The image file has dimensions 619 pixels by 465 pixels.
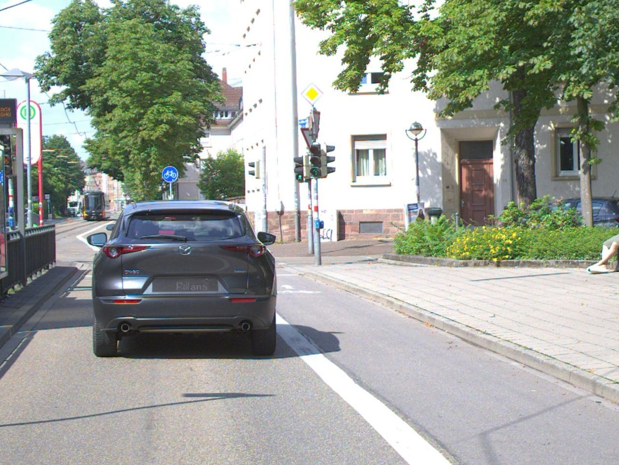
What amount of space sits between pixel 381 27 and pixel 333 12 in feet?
7.71

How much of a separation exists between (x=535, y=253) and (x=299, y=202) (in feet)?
81.3

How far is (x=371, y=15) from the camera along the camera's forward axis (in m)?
48.0

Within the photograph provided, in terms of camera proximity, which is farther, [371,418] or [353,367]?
[353,367]

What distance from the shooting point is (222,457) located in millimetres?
10072

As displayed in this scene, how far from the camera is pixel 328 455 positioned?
10235mm

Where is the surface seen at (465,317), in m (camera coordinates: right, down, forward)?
(1.92, 1.04, 20.73)

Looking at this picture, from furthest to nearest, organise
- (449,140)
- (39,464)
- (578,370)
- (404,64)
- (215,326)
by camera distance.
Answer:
1. (449,140)
2. (404,64)
3. (215,326)
4. (578,370)
5. (39,464)

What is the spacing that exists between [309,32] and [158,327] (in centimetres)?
4061

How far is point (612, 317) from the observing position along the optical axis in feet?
64.3

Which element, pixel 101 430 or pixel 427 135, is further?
pixel 427 135

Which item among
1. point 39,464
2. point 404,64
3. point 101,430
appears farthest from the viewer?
point 404,64

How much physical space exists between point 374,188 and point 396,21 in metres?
9.69

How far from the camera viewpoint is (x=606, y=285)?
25.0m

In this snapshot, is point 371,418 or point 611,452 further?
point 371,418

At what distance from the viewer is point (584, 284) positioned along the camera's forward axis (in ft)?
83.3

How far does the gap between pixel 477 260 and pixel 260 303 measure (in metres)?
17.6

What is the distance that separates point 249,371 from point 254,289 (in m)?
0.84

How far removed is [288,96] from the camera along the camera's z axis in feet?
183

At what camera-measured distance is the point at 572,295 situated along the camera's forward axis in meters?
23.2

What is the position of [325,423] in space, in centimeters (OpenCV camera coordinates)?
(11, 132, 1165)

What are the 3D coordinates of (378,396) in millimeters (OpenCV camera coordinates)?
(546, 1281, 13243)

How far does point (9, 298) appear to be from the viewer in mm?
23142
